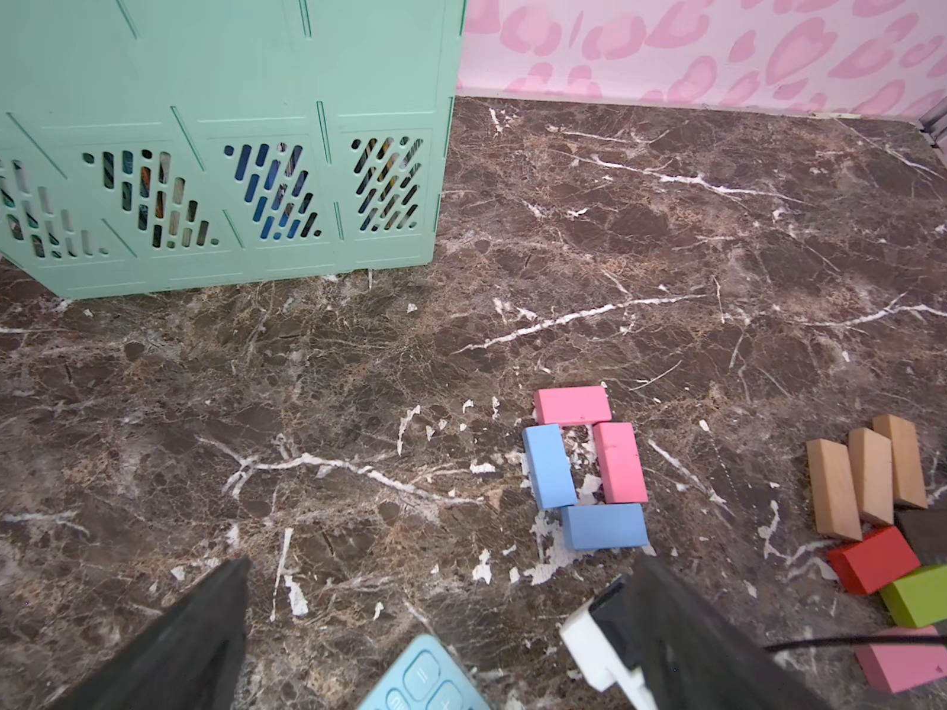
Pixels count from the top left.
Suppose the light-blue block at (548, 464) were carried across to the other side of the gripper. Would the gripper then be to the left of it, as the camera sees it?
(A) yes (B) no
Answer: B
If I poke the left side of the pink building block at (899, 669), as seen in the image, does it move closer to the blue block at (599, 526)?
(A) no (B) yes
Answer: A
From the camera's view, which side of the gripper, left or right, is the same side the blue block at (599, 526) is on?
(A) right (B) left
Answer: A
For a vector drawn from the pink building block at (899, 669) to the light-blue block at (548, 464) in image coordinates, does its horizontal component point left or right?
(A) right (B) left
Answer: B
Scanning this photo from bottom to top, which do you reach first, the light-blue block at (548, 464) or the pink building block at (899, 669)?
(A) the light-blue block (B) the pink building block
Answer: B
